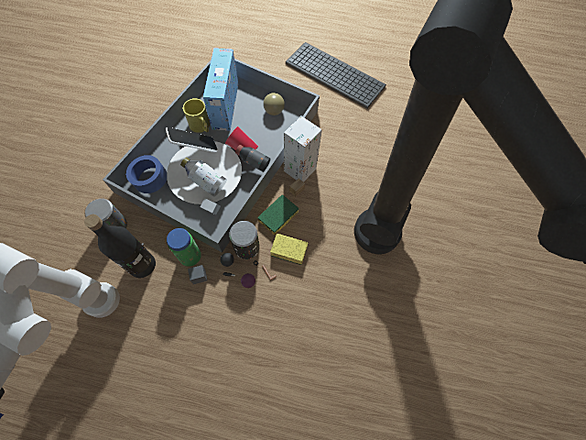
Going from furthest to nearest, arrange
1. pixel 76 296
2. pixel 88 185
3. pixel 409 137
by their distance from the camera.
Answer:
1. pixel 88 185
2. pixel 76 296
3. pixel 409 137

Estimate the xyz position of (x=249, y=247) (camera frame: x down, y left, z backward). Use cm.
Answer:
(7.1, 11.5, -97.4)

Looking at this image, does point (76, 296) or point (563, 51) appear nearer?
point (76, 296)

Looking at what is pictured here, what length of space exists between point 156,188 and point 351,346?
2.363ft

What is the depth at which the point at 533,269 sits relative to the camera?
3.493ft

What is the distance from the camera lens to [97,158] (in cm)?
118.9

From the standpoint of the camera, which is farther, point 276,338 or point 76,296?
point 276,338

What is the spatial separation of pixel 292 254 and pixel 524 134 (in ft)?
2.14

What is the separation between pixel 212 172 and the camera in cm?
107.8

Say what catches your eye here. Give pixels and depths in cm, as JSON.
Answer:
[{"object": "ball", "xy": [273, 104], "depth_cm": 121.3}, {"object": "sponge", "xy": [278, 214], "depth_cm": 109.1}, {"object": "bottle", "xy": [204, 176], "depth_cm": 106.8}, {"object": "block", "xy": [197, 274], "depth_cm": 99.1}]

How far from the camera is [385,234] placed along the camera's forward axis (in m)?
0.96

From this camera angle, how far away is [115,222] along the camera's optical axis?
102.5 centimetres

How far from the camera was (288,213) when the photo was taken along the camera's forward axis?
1094mm

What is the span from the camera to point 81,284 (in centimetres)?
84.5

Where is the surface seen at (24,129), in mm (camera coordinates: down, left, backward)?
(-300, 894, -1229)

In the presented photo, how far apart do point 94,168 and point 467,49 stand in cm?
110.8

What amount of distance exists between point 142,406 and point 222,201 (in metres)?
0.58

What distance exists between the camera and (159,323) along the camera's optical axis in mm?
979
